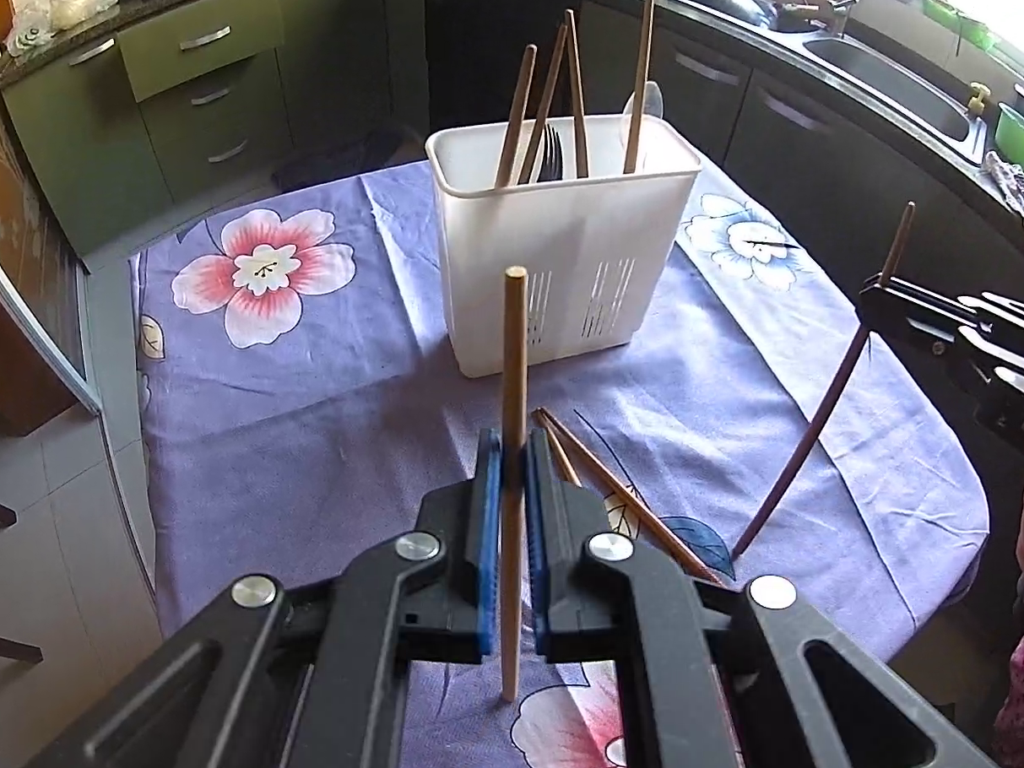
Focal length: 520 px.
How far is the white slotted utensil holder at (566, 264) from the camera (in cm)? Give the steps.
Real span ≈ 13.7 cm
Edge pixels: (437, 256), (678, 227)
Span in pixels = √((678 - 437)² + (256 - 227)²) = 243 px
Depth = focal length · real span / span in pixels = 520 · 13.7 / 243 = 29.3 cm
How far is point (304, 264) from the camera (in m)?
0.42
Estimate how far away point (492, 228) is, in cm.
24.9
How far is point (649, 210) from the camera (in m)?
0.27
